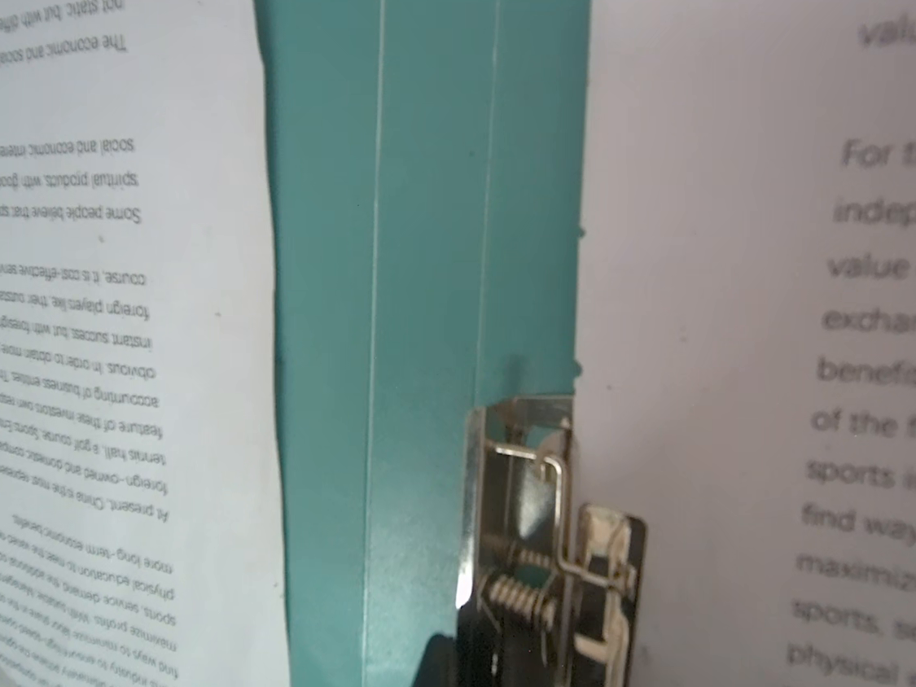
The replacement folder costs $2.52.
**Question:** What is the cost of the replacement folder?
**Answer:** $2.52

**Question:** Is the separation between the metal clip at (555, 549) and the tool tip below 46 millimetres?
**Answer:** Yes.

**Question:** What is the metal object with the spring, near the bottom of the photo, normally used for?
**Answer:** It is normally used to clamp loose papers and hold them in place.

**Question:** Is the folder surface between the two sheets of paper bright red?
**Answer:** No, it's teal green.

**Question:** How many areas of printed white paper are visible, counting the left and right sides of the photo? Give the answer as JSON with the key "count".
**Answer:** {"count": 2}

